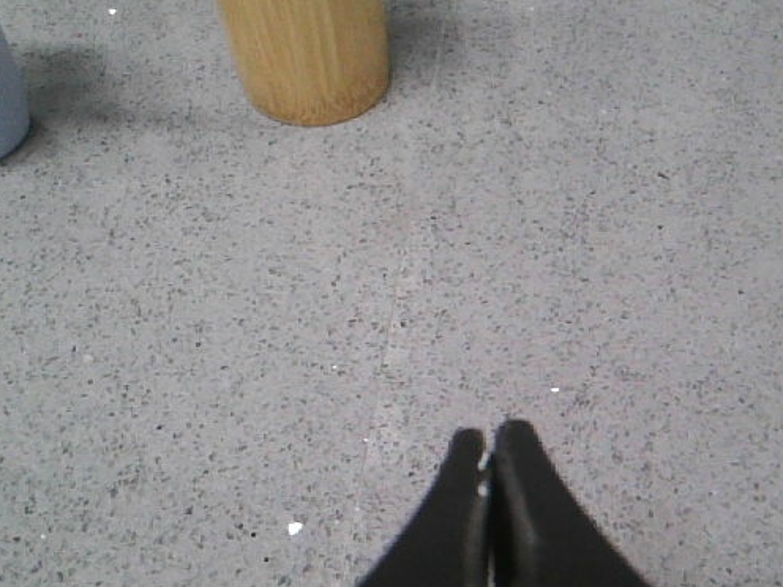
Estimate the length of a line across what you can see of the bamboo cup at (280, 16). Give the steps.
Actual size ≈ 7.5 cm
Edge pixels: (225, 21), (382, 7)
Size in the image = √((382 - 225)² + (21 - 7)²) = 158 px
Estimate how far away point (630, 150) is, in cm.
40.0
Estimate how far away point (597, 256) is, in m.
0.36
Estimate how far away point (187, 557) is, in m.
0.28
